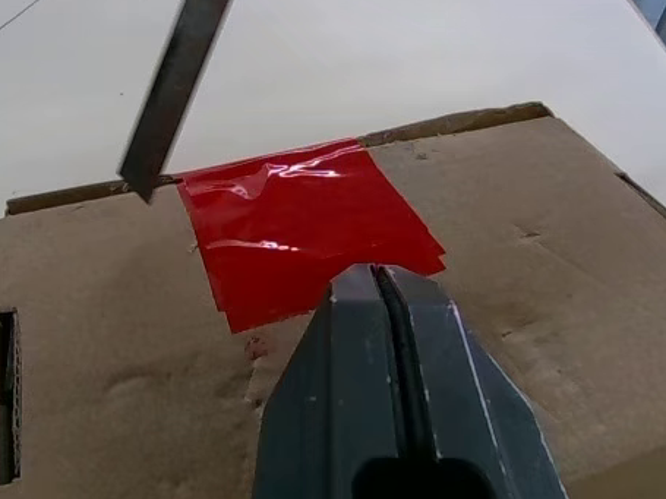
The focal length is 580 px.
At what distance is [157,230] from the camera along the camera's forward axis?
0.413 feet

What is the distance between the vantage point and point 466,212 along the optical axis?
130 mm

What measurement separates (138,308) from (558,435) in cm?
7.7

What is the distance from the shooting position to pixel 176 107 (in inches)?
4.60

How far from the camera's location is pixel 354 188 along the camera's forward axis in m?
0.132

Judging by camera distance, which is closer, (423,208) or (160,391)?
(160,391)

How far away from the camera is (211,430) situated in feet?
0.297

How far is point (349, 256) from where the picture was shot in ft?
0.361

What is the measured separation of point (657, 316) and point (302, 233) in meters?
0.070

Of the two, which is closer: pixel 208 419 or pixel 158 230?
pixel 208 419

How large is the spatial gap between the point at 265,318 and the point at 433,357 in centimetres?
4.2

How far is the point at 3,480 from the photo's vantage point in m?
0.084

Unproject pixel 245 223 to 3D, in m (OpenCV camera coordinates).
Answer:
(-0.018, -0.006, 0.122)

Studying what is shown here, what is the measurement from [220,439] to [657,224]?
10.3 centimetres

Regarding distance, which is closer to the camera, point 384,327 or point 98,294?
point 384,327

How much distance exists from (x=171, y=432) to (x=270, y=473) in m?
0.032

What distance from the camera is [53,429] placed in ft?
0.285

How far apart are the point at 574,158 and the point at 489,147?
0.070 ft

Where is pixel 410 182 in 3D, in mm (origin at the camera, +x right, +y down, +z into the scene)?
(18, -16, 137)

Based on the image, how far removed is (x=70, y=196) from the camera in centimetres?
12.9

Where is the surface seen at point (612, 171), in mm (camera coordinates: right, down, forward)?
(69, -19, 140)
